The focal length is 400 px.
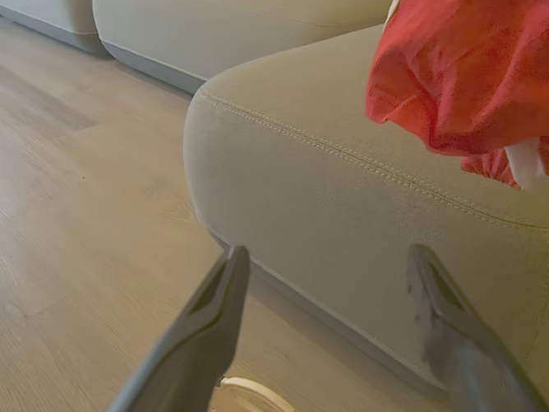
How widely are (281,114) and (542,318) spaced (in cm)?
35.2

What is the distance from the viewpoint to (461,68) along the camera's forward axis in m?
0.188

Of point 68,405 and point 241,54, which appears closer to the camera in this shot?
point 68,405

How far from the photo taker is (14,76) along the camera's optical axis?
5.278ft

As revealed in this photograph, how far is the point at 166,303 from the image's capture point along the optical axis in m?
0.708

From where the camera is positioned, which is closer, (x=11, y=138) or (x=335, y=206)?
(x=335, y=206)

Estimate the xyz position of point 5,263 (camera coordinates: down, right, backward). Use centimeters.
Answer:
(10.5, -48.6, -80.6)

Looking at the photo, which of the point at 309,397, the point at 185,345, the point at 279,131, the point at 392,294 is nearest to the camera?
the point at 185,345

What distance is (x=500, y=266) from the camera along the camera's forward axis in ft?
1.078

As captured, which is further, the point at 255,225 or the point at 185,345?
the point at 255,225

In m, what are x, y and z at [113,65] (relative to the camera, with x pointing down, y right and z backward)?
(-0.554, -0.629, -1.701)

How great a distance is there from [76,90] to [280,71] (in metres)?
1.169

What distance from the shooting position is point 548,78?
168 mm

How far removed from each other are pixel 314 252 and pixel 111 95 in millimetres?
1203

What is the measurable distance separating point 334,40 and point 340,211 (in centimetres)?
35.0

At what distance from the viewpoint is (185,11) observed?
46.06 inches

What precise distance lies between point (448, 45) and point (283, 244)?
0.378 metres

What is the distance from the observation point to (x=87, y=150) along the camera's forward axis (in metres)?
1.142

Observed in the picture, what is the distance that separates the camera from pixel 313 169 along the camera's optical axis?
448 millimetres

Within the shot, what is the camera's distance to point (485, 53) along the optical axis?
0.183 metres

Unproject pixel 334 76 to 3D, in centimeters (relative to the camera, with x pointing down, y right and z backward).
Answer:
(-16.9, 7.8, -52.1)

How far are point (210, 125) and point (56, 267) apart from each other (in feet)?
1.440

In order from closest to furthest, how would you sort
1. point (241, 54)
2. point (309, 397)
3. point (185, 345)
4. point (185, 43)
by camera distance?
point (185, 345)
point (309, 397)
point (241, 54)
point (185, 43)
